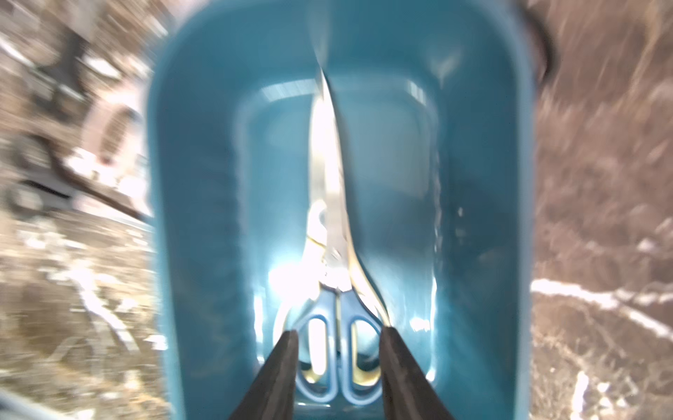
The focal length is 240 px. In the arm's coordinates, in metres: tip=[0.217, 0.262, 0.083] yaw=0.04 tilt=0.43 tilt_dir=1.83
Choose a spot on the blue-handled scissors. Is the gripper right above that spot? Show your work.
Blue-handled scissors: at (340, 308)
Going straight down, the gripper lands at: (344, 281)
Gap right in the picture: about -0.003 m
Gap up in the picture: about -0.019 m
Picture right, in the arm's axes = (cos(yaw), sin(yaw)) = (cos(0.04), sin(0.04)) = (0.999, 0.040)
Picture up, in the arm's axes = (-sin(yaw), cos(yaw)) = (-0.040, 0.999)
Move = gap right * picture right + gap up * picture up = -0.003 * (0.999, 0.040) + (-0.019) * (-0.040, 0.999) = (-0.002, -0.019) m
Target = tip + move = (0.217, 0.262) + (-0.002, -0.019) = (0.215, 0.243) m
Length of the move = sqrt((-0.002)^2 + (-0.019)^2) = 0.019 m
Lined up (within 0.02 m)? 0.019 < 0.02, so yes
